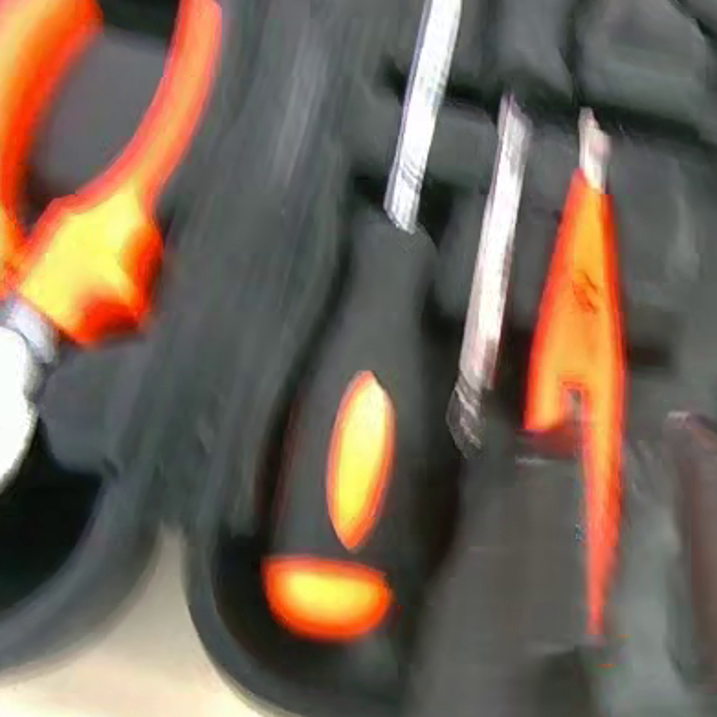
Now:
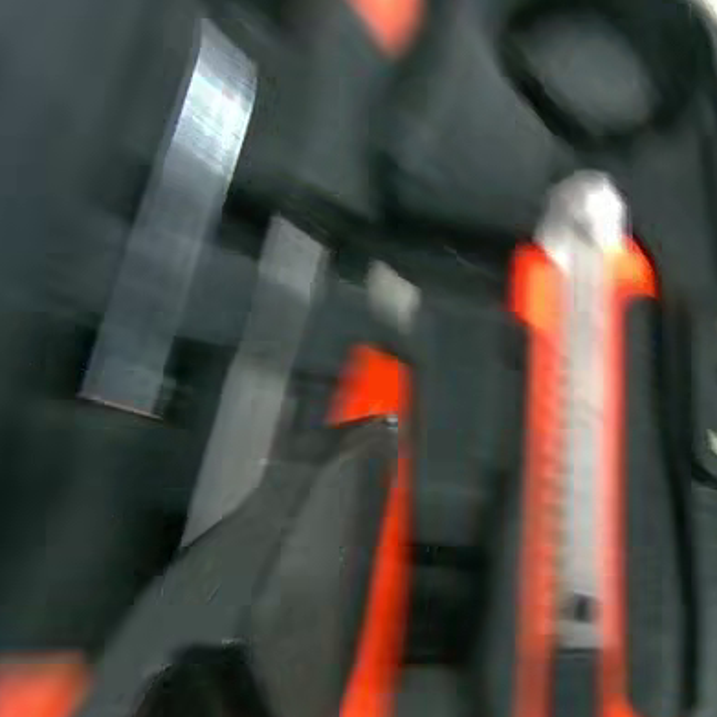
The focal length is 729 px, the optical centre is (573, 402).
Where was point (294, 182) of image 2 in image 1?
[512, 64]
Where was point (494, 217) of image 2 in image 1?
[661, 99]
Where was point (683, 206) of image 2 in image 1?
out of view
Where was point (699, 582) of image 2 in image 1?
out of view
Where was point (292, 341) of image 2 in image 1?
[521, 182]
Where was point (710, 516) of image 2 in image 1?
out of view
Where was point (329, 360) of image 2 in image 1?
[550, 196]
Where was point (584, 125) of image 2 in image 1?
out of view
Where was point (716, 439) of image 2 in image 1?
out of view
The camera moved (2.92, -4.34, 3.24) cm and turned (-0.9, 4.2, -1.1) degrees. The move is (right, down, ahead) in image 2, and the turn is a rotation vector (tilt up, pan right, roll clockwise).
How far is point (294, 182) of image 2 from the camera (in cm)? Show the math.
In image 1: (512, 64)
Lens distortion: small
Without the rotation = (512, 64) rotated by (0.9, -4.2, 1.1) degrees = (464, 45)
Disparity in x = 464 - 294 = 170 px
Pixels from centre = 464 - 573 = -109 px
Depth = (focal length * move right - pixels from centre * move ahead) / disparity = (729 * 2.92 - (-109) * 3.24) / 170 = (2128.68 - (-353.16)) / 170 = 2481.84 / 170 = 14.6 cm
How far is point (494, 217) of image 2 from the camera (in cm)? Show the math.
In image 1: (661, 99)
Lens distortion: small
Without the rotation = (661, 99) rotated by (0.9, -4.2, 1.1) degrees = (613, 89)
Disparity in y = 89 - 217 = -128 px
Pixels from centre = 89 - 402 = -313 px
Depth = (focal length * move down - pixels from centre * move ahead) / disparity = (729 * (-4.34) - (-313) * 3.24) / (-128) = (-3163.86 - (-1014.12)) / (-128) = -2149.74 / (-128) = 16.8 cm
